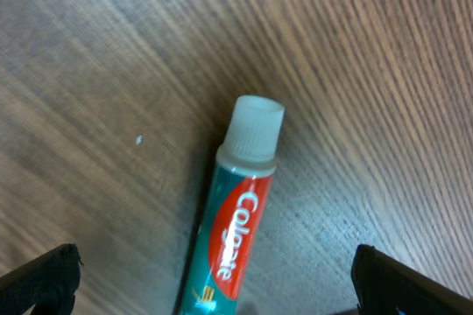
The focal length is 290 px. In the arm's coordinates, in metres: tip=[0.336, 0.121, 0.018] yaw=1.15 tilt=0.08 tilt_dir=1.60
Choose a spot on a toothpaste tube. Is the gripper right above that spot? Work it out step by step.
Toothpaste tube: at (236, 220)
Where the gripper would land: (212, 232)
Offset right in the picture ≈ 0.008 m
Offset up in the picture ≈ 0.007 m
Picture right, in the arm's axes = (cos(yaw), sin(yaw)) = (cos(1.15), sin(1.15)) = (0.408, 0.913)
Picture up, in the arm's axes = (-sin(yaw), cos(yaw)) = (-0.913, 0.408)
Move = offset right × picture right + offset up × picture up = 0.008 × (0.408, 0.913) + 0.007 × (-0.913, 0.408) = (-0.003, 0.010) m
Target = tip + move = (0.336, 0.121) + (-0.003, 0.010) = (0.333, 0.131) m
Length of the move = √((-0.003)² + 0.010²) = 0.010 m
Lined up (within 0.02 m)? 0.010 < 0.02, so yes
